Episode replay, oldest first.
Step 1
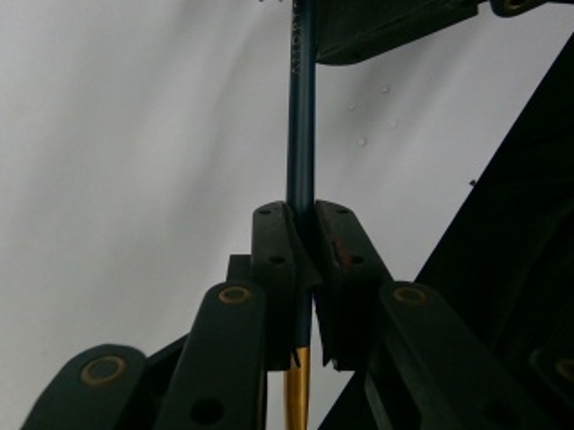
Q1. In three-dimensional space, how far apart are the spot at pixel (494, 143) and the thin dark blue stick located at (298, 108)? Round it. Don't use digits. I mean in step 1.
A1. Twelve centimetres.

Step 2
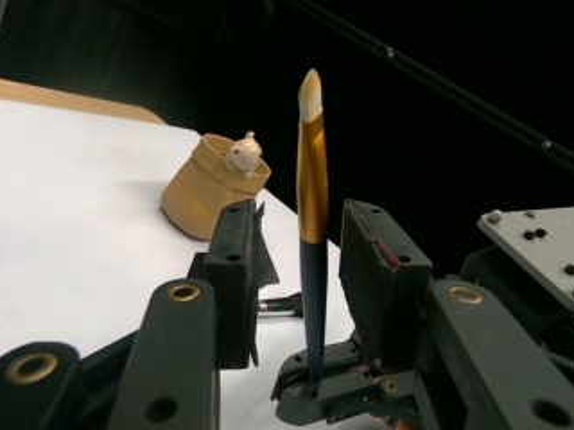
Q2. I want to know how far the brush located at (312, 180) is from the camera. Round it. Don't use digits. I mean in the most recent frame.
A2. Ten centimetres.

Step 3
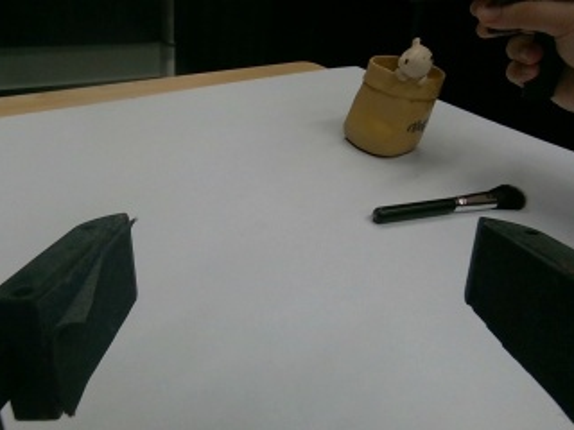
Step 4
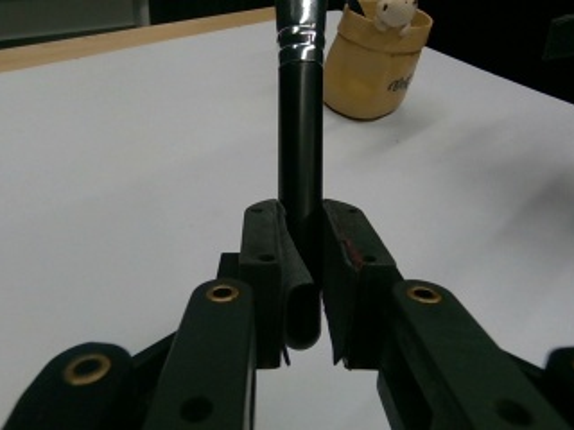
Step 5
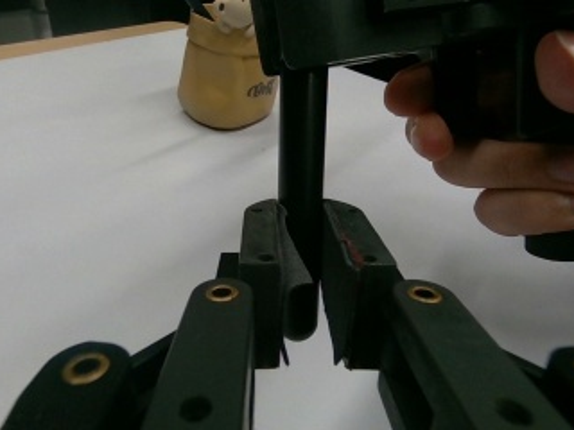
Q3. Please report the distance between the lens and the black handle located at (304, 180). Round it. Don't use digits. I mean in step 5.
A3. Nine centimetres.

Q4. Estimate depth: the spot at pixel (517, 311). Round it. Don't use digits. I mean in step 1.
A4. Twenty-three centimetres.

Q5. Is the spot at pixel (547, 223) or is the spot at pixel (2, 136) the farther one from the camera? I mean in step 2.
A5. The spot at pixel (2, 136).

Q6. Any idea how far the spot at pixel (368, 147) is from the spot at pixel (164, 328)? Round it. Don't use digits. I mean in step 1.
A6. Twelve centimetres.

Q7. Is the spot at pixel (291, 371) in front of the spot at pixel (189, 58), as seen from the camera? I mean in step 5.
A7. Yes.

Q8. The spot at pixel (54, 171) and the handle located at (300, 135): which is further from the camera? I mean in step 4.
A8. The spot at pixel (54, 171).

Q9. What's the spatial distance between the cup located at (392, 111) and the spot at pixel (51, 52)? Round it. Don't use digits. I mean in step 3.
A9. One hundred fifty-nine centimetres.

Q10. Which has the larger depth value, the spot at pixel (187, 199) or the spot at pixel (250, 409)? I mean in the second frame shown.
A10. The spot at pixel (187, 199).

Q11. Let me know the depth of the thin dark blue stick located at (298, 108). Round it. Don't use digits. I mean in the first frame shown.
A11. Nine centimetres.

